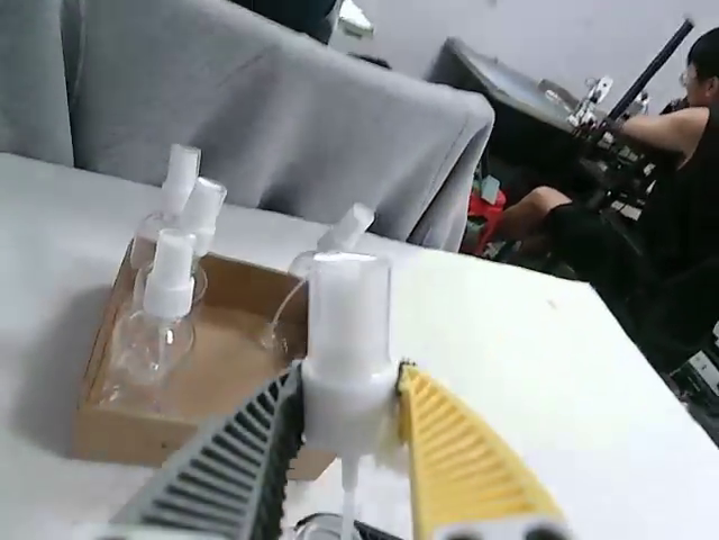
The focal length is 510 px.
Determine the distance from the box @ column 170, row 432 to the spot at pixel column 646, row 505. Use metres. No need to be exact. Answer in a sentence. The distance from the box @ column 170, row 432 to the spot at pixel column 646, row 505 is 0.44 metres.
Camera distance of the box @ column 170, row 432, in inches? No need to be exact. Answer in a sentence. The camera sees the box @ column 170, row 432 at a depth of 12 inches.
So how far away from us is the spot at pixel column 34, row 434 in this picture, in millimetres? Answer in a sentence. The estimated depth of the spot at pixel column 34, row 434 from the camera is 306 millimetres.
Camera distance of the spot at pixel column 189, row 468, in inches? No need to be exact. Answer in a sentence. The depth of the spot at pixel column 189, row 468 is 3 inches.
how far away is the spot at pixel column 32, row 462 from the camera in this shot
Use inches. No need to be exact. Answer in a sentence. Along the camera's viewing axis, the spot at pixel column 32, row 462 is 12 inches out.
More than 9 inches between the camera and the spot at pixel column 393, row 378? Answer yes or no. No
